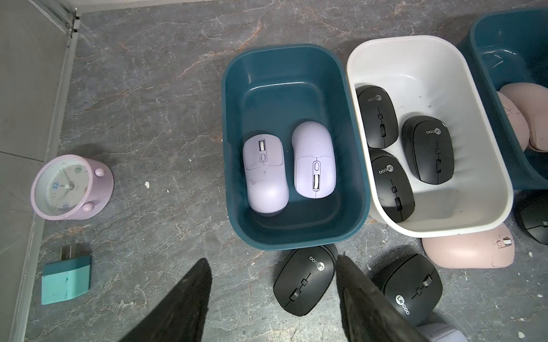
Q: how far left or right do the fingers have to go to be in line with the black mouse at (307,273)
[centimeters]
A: right: 4.1
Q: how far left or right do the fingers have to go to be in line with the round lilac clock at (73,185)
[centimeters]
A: left: 28.1
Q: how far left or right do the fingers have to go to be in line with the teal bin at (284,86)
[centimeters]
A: right: 1.8
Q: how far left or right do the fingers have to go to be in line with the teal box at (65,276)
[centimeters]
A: left: 26.1
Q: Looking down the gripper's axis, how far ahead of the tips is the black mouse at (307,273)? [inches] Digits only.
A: 3.5
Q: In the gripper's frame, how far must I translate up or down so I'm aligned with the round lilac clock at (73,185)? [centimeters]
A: down: 5.9
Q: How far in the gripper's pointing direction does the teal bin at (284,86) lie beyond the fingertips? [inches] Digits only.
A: 10.9
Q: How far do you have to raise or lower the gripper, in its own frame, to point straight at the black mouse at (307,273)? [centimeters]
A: down: 13.0
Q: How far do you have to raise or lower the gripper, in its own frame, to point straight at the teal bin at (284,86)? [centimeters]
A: up: 5.2
